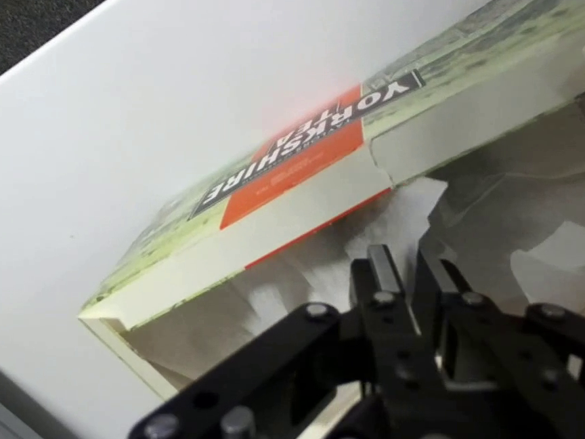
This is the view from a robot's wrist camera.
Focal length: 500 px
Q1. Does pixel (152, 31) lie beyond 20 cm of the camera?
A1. yes

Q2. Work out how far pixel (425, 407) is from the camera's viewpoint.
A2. 8.4 cm

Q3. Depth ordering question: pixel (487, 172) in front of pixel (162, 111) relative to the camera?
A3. yes

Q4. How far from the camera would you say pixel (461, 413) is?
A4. 8.3 cm

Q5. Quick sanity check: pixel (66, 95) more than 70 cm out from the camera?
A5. no

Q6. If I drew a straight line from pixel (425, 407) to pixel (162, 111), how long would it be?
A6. 26.8 cm

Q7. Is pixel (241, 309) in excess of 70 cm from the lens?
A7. no

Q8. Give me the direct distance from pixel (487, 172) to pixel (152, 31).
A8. 20.0 cm

